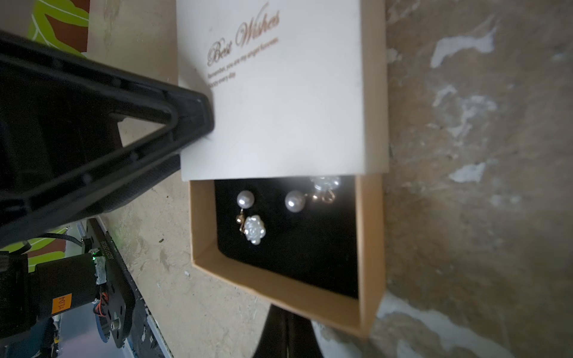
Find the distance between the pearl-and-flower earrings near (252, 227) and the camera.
3.9 inches

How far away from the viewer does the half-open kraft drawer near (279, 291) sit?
3.2 inches

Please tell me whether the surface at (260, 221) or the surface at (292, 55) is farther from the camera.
the surface at (260, 221)

